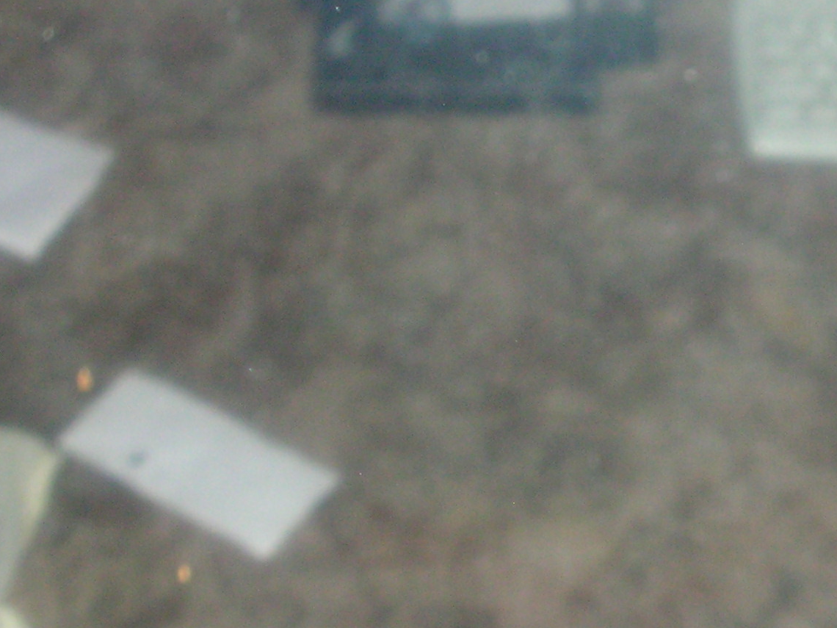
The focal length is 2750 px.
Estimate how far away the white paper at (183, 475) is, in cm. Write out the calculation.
Edge pixels: (93, 402), (304, 518)
Physical size: about 14.4 cm
Apparent size = sqrt((304 - 93)^2 + (518 - 402)^2) = 241 px
Distance from the camera = focal length * physical size / apparent size = 2750 * 14.4 / 241 = 164.3 cm
